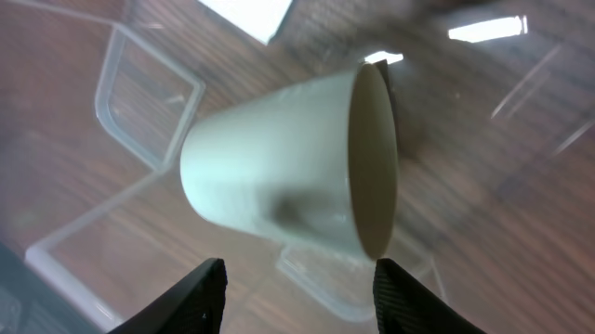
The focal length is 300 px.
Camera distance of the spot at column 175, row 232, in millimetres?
About 240 mm.

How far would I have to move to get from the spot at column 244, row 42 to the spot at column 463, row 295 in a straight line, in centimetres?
Somewhere around 19.3 cm.

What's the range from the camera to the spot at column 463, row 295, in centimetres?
17.3 cm, roughly.

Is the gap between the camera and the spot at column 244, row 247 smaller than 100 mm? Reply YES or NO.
NO

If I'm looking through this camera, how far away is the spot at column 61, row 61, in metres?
Its depth is about 0.225 m.

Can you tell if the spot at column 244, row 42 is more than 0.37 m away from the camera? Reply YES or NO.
NO

